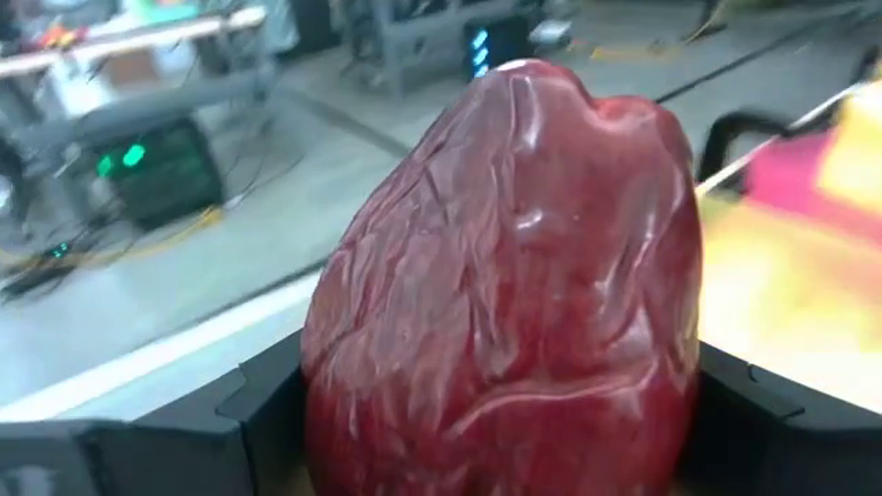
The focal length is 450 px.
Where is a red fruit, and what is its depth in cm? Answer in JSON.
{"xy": [510, 288], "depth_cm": 6.4}
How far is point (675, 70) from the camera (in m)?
3.123
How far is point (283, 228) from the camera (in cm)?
212.5
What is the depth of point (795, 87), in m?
2.659
